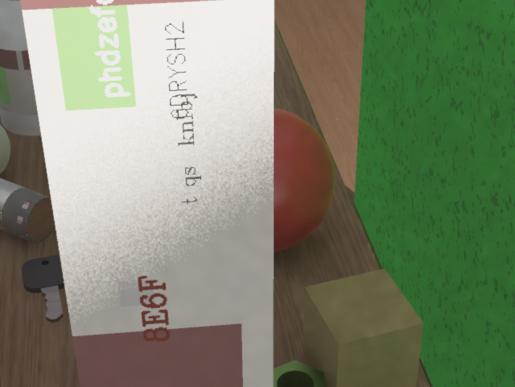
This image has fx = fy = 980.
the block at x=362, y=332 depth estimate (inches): 16.4
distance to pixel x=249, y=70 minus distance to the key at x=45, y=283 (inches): -11.5
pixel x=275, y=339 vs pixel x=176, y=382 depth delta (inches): 8.3
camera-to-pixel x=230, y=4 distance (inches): 7.9
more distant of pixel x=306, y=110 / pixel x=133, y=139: pixel x=306, y=110
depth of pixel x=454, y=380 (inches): 49.1
